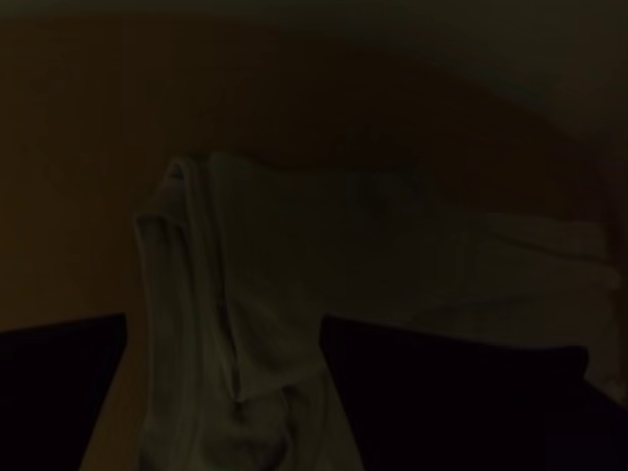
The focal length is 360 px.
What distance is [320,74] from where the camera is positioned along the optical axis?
0.352m

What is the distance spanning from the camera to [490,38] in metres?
0.446

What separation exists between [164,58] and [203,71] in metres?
0.042

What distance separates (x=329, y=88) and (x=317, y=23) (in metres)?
0.127

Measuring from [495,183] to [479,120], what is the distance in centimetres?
11.5

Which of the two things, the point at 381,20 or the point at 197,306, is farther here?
the point at 381,20

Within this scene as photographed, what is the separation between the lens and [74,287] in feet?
0.557

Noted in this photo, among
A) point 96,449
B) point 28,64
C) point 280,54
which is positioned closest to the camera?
point 96,449

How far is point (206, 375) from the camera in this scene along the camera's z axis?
169mm

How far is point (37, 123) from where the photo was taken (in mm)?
206

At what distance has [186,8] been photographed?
0.329 metres

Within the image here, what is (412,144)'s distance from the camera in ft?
1.138

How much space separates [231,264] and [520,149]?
47.9 centimetres

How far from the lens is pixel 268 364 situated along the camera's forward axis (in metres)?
0.178

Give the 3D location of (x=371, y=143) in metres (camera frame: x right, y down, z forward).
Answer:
(0.055, -0.083, 0.322)

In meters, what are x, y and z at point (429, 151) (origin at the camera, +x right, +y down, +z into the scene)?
(0.123, -0.084, 0.353)

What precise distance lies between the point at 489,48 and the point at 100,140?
0.551 metres

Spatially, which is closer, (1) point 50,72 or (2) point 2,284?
(2) point 2,284

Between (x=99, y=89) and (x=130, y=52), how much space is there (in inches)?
2.52

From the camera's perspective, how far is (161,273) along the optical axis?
185mm

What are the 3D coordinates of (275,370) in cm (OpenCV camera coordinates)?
(-1.8, 7.1, 17.8)

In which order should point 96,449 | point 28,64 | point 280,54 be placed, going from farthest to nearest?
point 280,54, point 28,64, point 96,449

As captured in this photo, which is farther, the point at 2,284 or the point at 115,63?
the point at 115,63
